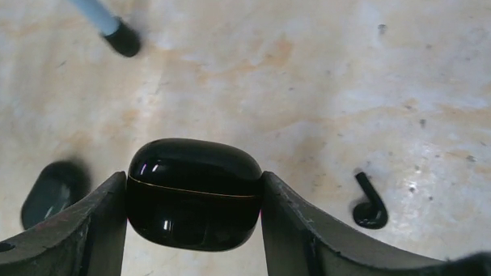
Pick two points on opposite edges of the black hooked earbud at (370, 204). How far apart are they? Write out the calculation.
Real span ≈ 2.5 cm
Endpoints: (370, 182), (370, 228)
Apparent span = 228 - 182 = 46 px
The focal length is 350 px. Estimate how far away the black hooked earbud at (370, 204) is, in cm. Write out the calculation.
Distance from the camera = focal length · real span / apparent span = 350 · 2.5 / 46 = 19.0 cm
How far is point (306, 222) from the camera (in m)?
0.092
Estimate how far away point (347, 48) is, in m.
0.201
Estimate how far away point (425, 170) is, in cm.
19.0
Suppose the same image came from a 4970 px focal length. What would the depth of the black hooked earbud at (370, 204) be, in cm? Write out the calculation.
Distance from the camera = focal length · real span / apparent span = 4970 · 2.5 / 46 = 270.1 cm
